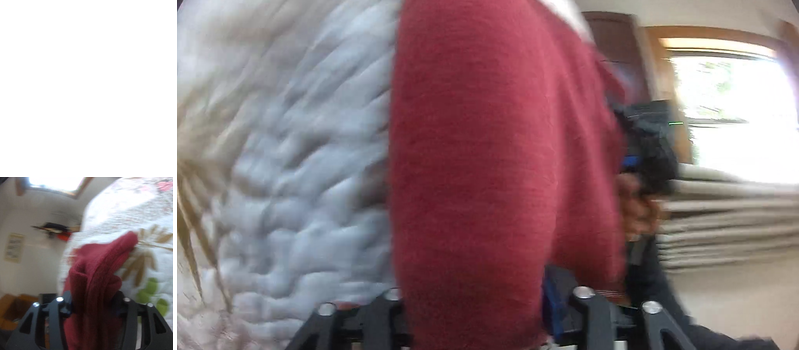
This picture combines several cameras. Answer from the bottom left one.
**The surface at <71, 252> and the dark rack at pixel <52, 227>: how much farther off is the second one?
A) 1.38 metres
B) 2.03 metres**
A)

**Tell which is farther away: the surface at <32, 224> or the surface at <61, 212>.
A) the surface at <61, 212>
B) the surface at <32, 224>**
A)

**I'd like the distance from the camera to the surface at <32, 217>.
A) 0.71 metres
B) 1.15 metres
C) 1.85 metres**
C)

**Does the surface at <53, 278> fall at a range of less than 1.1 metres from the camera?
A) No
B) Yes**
A)

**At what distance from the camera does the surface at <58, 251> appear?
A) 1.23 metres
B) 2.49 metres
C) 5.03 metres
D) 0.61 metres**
B)

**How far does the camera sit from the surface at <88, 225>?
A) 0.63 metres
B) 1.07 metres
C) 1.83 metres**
B)

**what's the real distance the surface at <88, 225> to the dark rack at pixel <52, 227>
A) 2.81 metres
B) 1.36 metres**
B)

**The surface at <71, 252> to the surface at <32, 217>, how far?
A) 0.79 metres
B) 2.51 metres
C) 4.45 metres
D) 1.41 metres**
B)

